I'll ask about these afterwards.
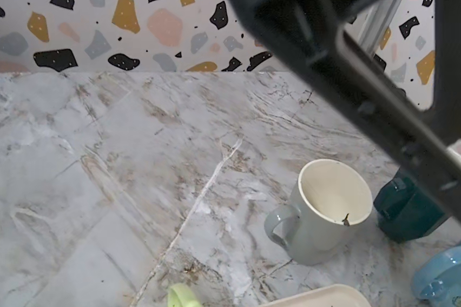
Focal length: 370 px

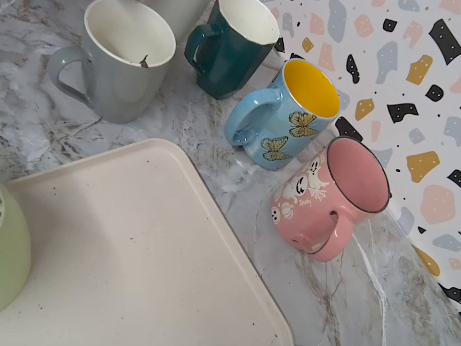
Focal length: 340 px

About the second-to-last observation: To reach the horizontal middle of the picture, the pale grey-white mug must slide left.
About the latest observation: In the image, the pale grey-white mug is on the left.
